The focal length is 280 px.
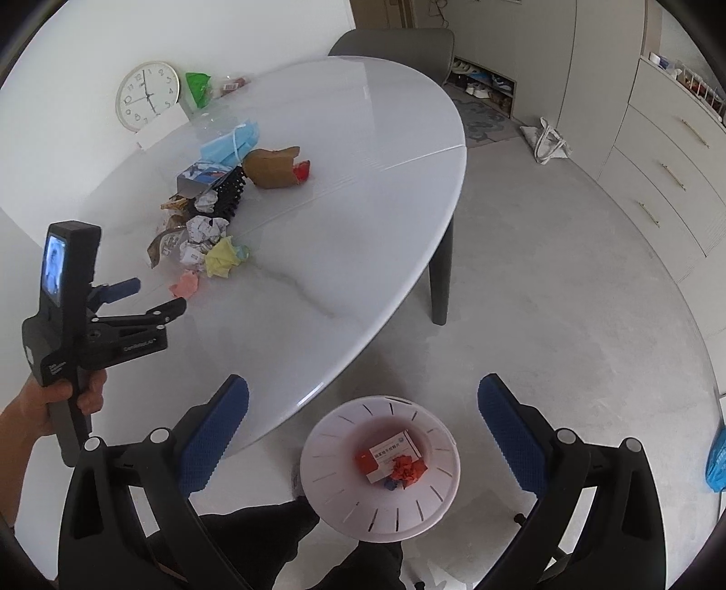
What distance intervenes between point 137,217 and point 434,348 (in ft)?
3.018

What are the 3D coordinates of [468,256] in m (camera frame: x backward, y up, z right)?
(-1.047, 0.172, 0.420)

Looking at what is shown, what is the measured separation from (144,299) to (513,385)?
39.24 inches

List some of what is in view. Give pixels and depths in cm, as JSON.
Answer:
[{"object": "small white-and-red box", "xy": [389, 454], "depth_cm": 52.9}, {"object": "pale speckled floor", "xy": [544, 317], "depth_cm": 88.4}, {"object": "red crumpled scrap", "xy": [405, 469], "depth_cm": 50.6}, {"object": "white slotted bin", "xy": [327, 459], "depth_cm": 46.2}]

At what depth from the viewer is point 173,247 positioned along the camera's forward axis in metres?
0.327

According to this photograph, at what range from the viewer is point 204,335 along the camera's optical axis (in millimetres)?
255

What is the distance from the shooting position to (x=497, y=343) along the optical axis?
2.905 ft

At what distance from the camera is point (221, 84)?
0.625 metres

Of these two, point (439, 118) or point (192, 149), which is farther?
point (192, 149)

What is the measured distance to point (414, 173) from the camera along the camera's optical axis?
0.302 metres

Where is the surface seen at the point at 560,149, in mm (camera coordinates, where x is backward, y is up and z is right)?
(-1156, 880, 1152)

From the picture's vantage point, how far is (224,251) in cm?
26.5

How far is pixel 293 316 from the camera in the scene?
24.8 cm

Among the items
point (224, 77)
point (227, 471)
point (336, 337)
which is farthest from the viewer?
point (227, 471)

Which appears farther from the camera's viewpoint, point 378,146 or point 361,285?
point 378,146

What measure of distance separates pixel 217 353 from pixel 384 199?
236mm

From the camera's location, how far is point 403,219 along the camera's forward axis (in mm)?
274

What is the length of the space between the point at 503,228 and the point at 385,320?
1.080 m
